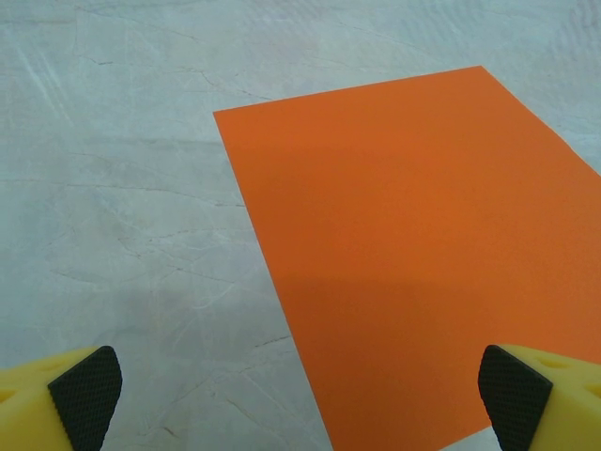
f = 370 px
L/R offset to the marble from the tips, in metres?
Around 0.074 m to the left.
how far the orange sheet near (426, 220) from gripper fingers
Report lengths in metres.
Something like 0.116 m.
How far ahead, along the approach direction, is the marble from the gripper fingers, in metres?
Still 0.075 m.
